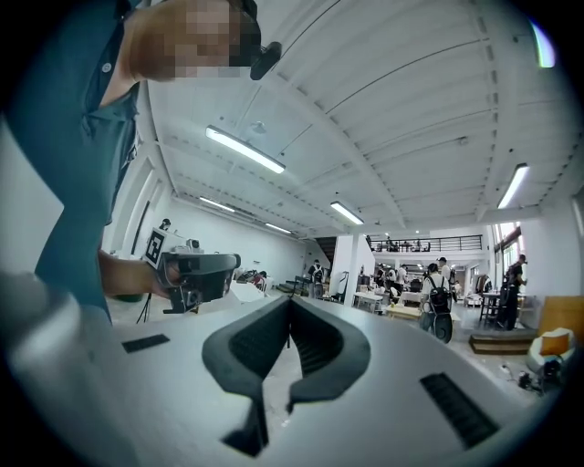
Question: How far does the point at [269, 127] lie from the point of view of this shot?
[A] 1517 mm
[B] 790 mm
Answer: A

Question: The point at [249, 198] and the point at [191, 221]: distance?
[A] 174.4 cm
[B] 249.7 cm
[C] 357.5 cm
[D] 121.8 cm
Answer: B

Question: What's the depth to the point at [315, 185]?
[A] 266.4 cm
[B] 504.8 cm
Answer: A

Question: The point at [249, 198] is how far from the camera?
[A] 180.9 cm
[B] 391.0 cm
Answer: B

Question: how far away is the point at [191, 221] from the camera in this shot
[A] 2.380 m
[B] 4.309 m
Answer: B

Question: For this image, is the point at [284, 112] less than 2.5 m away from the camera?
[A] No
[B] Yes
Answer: B

